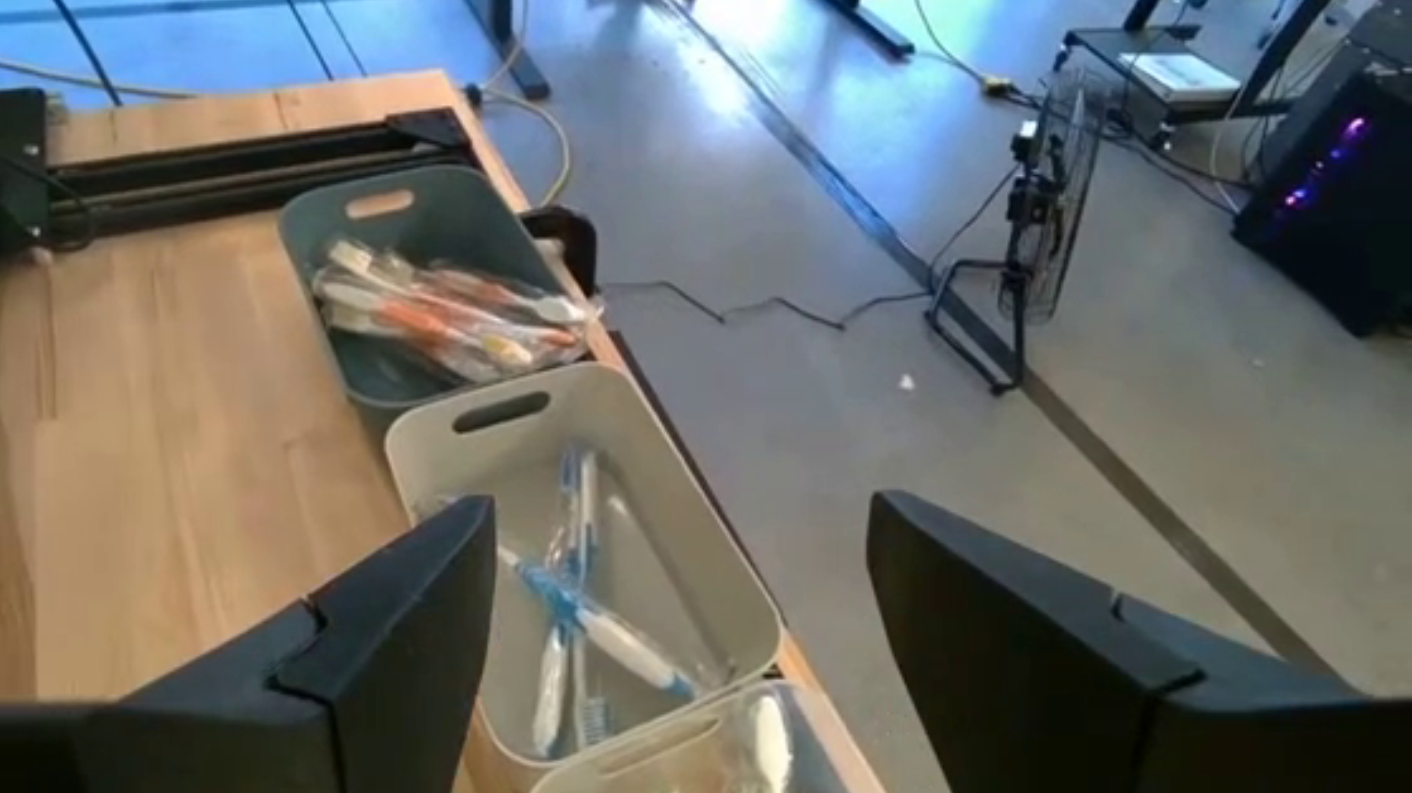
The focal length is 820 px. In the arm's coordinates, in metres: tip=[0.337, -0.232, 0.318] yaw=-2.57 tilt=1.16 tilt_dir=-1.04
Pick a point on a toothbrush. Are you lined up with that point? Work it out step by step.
Toothbrush: at (622, 645)
Spot straight below the gripper: below the picture
Error right in the picture ≈ 0.017 m
Error up in the picture ≈ 0.125 m
Picture right, in the arm's axes = (cos(yaw), sin(yaw)) = (cos(-2.57), sin(-2.57)) = (-0.841, -0.541)
Picture up, in the arm's axes = (-sin(yaw), cos(yaw)) = (0.541, -0.841)
Move = error right · picture right + error up · picture up = 0.017 · (-0.841, -0.541) + 0.125 · (0.541, -0.841) = (0.053, -0.114) m
New position = tip + move = (0.337, -0.232) + (0.053, -0.114) = (0.390, -0.346) m
Distance to move = √(0.053² + (-0.114)²) = 0.126 m
Lined up (within 0.02 m)? 0.126 ≥ 0.02, so no
